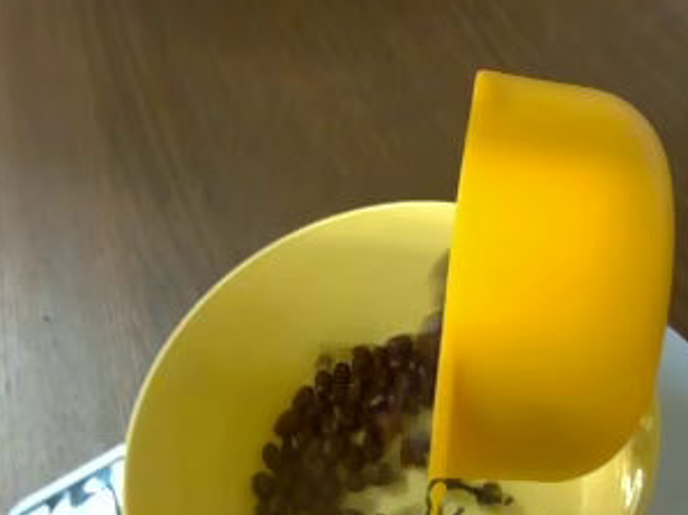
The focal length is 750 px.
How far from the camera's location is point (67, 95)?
16.88 inches

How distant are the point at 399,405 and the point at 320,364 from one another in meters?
0.028

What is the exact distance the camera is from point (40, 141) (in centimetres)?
41.0

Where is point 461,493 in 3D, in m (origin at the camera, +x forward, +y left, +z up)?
(0.190, -0.031, -0.062)

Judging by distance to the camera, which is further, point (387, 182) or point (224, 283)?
point (387, 182)

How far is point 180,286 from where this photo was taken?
32.0cm

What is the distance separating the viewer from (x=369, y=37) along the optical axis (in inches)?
15.43

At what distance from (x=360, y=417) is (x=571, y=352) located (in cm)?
10.6

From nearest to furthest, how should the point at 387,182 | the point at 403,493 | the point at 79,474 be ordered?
the point at 403,493 < the point at 79,474 < the point at 387,182

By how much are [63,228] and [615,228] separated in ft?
0.999

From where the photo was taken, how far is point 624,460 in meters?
0.159

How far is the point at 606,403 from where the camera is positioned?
0.109 metres

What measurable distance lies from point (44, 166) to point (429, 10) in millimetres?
210

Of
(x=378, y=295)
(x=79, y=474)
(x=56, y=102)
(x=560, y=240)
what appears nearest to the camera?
(x=560, y=240)

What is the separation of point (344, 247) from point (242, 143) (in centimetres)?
17.6

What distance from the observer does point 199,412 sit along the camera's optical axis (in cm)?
19.4

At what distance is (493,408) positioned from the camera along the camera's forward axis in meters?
0.111

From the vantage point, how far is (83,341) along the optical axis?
0.316m

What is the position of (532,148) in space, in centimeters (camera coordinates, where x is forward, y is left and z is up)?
(11.5, -3.0, 1.7)

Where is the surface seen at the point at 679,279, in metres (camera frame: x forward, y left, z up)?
(0.257, -0.122, -0.008)

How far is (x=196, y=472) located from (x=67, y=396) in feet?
0.437

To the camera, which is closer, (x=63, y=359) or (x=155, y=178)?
(x=63, y=359)

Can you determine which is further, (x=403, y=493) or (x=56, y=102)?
(x=56, y=102)
